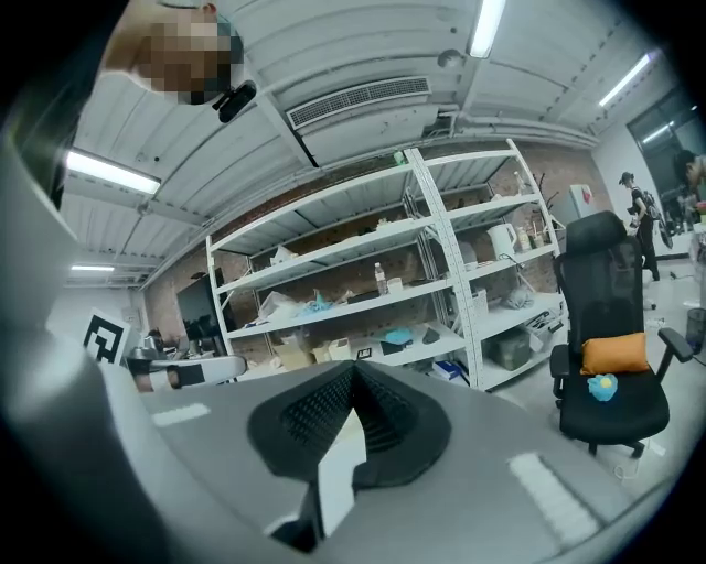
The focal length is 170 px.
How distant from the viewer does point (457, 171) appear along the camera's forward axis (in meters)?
1.091

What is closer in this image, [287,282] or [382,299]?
[382,299]

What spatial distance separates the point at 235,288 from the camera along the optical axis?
4.076ft

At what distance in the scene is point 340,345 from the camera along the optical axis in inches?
46.22

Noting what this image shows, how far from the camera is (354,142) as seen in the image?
1.372 metres

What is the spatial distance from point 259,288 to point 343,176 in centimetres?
161.3

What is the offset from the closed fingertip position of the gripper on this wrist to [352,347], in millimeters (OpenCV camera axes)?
(-14, 542, 1257)

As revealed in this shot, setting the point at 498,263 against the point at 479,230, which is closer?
the point at 498,263

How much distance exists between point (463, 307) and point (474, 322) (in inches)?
5.01

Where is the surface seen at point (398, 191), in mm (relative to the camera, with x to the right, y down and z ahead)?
(382, -764, 1327)

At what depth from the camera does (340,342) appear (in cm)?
127.0

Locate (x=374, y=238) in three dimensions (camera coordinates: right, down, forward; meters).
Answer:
(0.122, -0.250, 1.016)

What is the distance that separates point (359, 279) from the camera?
166.9 centimetres

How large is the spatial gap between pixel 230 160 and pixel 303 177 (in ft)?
2.906

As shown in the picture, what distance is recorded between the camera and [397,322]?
1591mm

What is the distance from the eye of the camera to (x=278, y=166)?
174.5cm

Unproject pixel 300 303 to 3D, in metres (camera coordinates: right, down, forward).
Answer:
(-0.472, 0.218, 1.394)

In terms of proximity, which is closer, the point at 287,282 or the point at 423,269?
the point at 423,269

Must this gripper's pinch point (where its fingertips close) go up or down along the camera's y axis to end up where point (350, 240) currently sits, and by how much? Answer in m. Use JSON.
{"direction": "up", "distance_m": 0.293}

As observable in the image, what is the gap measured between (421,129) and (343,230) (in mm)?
1359

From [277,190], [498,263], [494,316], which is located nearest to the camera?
[498,263]

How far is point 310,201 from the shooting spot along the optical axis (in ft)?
3.586

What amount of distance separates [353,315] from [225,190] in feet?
7.735

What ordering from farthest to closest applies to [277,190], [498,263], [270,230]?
[277,190]
[270,230]
[498,263]

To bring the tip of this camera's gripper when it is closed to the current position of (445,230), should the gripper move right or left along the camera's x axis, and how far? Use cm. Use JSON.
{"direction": "right", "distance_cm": 57.2}

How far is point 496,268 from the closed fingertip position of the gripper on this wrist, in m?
1.217

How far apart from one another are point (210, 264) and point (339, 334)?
146.2 cm
